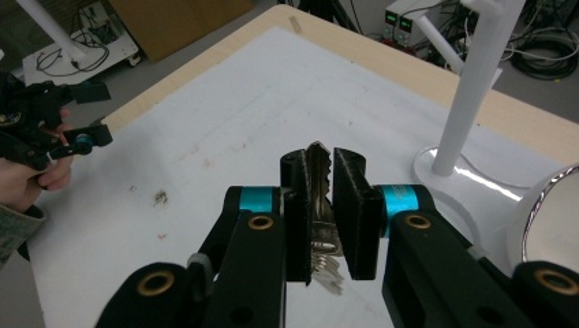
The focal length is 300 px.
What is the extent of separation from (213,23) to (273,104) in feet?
5.62

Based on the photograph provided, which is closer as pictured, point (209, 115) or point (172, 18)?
point (209, 115)

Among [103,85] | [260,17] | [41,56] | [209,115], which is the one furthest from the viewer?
[41,56]

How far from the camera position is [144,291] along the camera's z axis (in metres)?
0.05

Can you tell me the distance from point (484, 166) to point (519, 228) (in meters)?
0.13

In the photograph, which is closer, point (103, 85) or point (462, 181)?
point (462, 181)

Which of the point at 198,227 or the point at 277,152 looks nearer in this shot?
the point at 198,227

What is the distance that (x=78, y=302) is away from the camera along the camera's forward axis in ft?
1.06

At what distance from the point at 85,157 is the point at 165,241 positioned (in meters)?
0.23

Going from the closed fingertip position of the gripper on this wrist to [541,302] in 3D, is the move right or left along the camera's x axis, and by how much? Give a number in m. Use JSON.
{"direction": "right", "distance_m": 0.034}

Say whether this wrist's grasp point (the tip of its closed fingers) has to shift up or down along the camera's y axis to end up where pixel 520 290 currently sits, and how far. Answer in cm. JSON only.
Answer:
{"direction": "down", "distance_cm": 1.7}

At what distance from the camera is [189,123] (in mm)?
456

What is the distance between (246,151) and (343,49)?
0.839 feet

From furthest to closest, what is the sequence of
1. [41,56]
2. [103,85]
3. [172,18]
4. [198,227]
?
1. [41,56]
2. [172,18]
3. [103,85]
4. [198,227]

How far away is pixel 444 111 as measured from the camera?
1.211 ft

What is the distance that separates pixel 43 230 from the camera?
1.291 ft

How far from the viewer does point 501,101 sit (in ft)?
1.24

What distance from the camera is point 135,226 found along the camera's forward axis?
36.7 centimetres

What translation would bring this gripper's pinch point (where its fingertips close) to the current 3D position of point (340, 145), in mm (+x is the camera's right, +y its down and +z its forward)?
(56, -29, 260)

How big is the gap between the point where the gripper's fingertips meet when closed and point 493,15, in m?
0.15

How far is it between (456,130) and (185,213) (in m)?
0.31

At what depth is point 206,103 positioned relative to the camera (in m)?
0.47

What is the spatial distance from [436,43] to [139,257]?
0.36m

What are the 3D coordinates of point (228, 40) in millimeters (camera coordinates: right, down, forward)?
(-123, -252, 605)

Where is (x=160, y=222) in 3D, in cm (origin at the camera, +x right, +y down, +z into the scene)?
(-15.8, 7.2, 36.3)

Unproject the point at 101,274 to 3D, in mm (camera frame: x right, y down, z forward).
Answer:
(-215, 127, 338)

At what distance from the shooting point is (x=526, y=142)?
0.34m
